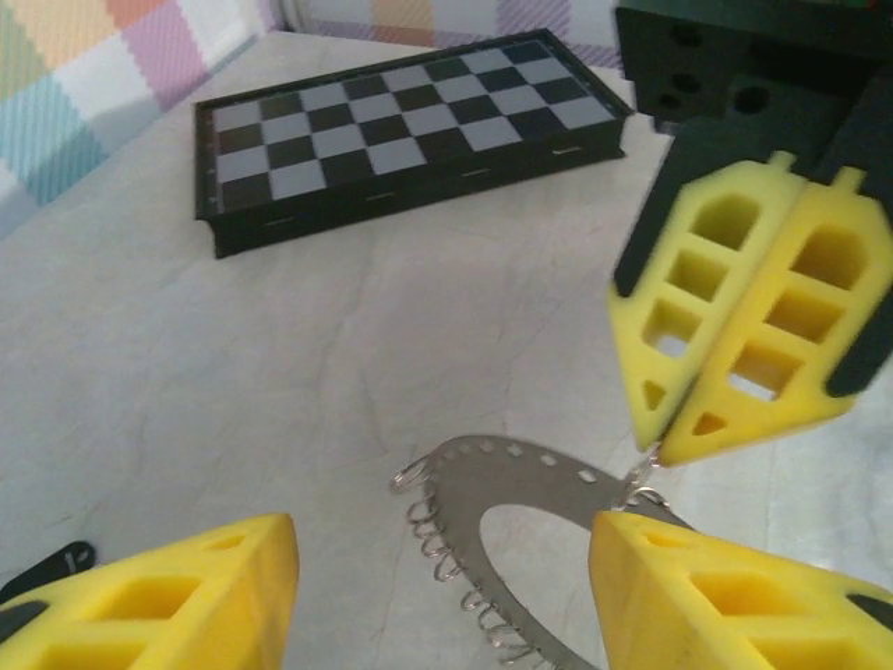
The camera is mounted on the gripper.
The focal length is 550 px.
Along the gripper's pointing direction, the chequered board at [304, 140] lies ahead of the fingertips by 42 centimeters.
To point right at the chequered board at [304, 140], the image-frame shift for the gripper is up.
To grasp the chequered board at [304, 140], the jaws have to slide left.
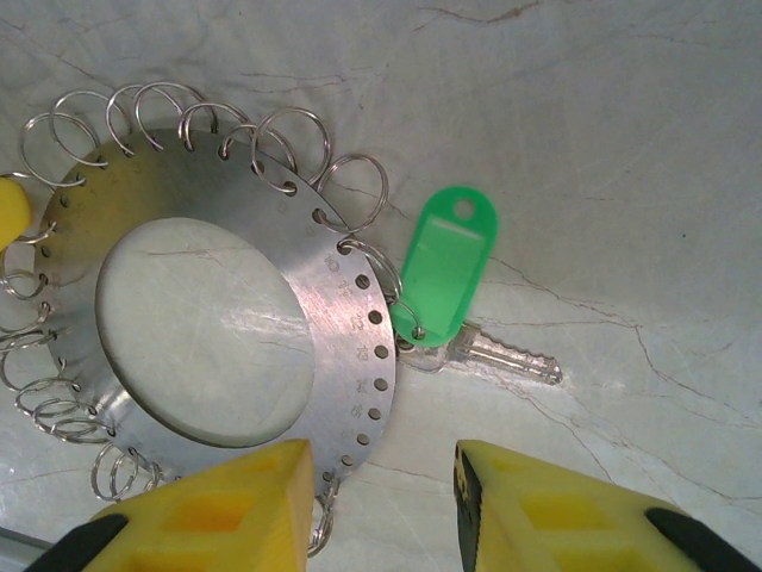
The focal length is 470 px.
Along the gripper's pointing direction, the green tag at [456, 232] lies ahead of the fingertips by 6 centimeters.
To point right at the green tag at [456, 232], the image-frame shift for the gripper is up.
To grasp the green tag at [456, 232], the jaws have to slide right.
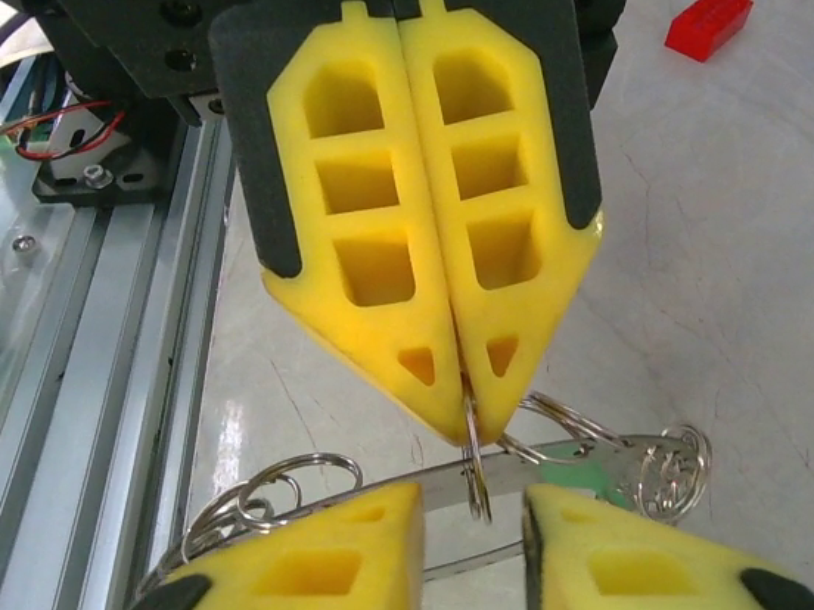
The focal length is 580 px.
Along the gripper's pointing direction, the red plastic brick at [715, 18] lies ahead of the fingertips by 37 centimeters.
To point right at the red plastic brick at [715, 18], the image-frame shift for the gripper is up.
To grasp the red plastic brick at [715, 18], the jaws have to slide right.
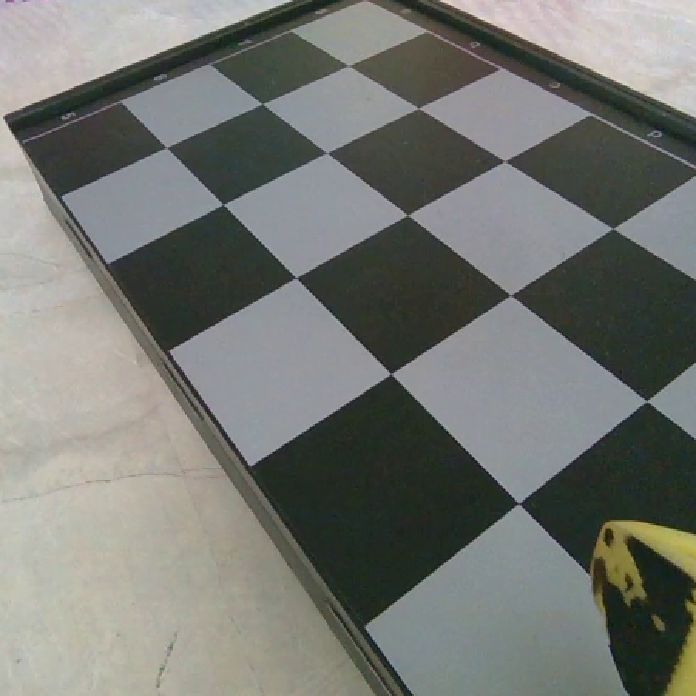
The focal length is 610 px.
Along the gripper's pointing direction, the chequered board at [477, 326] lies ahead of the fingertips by 7 centimeters.
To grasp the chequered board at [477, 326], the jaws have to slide right.
